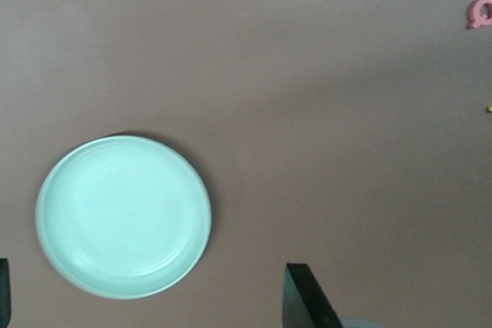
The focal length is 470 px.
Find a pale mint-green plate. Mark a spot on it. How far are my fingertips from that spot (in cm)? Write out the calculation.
Where the fingertips would meet: at (148, 285), depth ~ 16.4 cm
Pale mint-green plate: at (121, 209), depth ~ 56.1 cm
Forward = object depth - fingertip depth = 56.1 - 16.4 = 39.7 cm
Right of the fingertips ~ -5.7 cm
Down from the fingertips ~ 5.8 cm
Total distance = sqrt(forward**2 + right**2 + down**2) = sqrt(39.7**2 + (-5.7)**2 + 5.8**2) = 40.5 cm
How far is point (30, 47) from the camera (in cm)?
53.4
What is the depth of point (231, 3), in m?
0.531
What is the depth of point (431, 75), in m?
0.549
